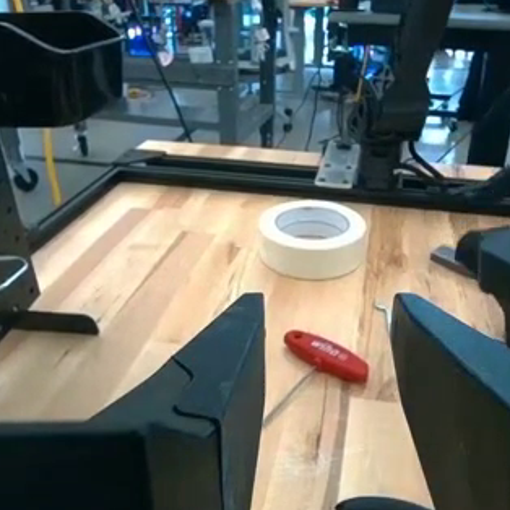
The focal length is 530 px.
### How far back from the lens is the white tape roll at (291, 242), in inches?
21.1in or so.

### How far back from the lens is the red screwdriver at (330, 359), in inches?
16.4in or so.

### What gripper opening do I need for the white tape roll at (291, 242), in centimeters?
Maybe 10.9cm.

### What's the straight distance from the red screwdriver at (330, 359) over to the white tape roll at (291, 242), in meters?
Estimated: 0.153m.

